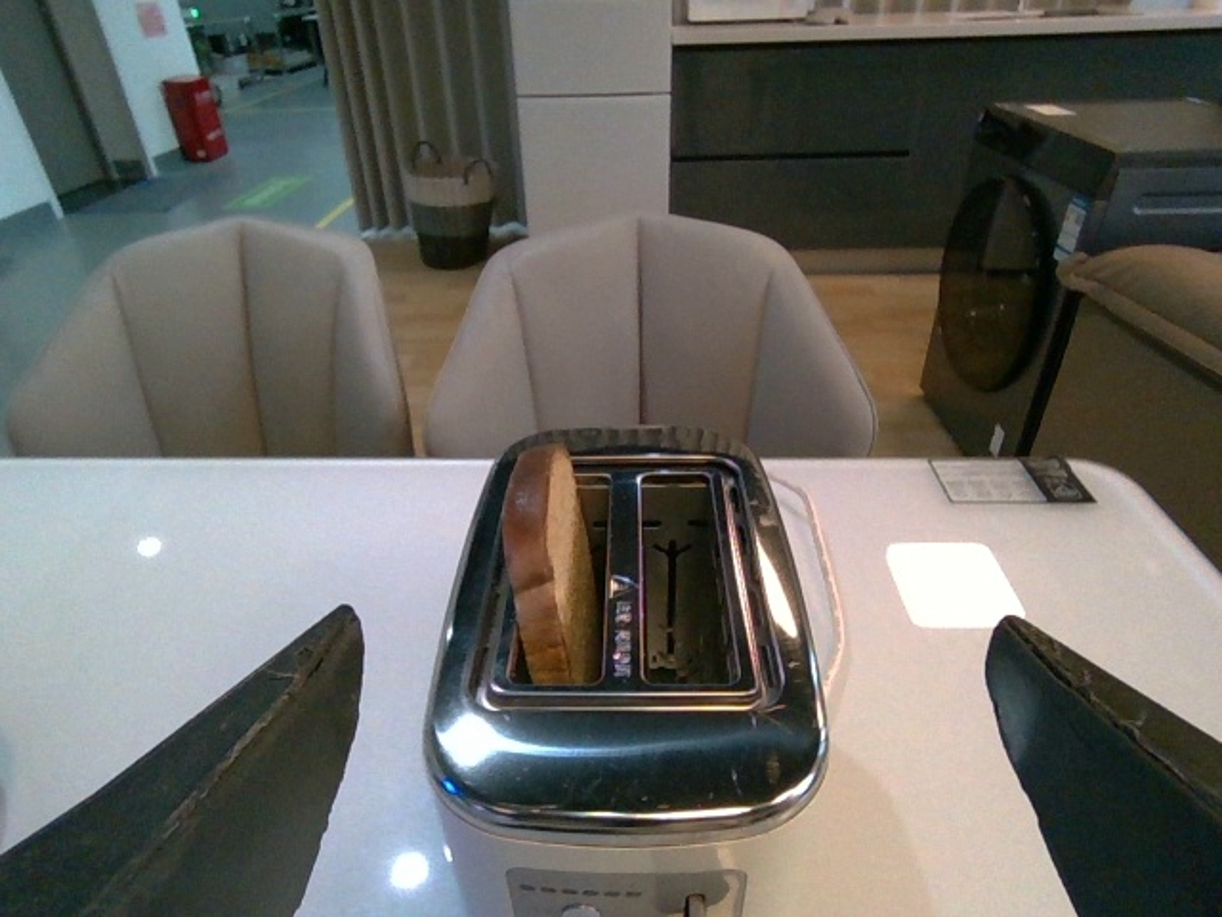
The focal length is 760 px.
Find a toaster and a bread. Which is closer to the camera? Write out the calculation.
Toaster: pixel (646, 791), depth ~ 25.3 cm
Bread: pixel (545, 539), depth ~ 30.9 cm
Comparison: 25.3 < 30.9
Closer to the camera: toaster
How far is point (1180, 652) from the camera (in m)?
0.558
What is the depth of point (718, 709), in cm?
27.8
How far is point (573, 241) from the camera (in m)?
0.887
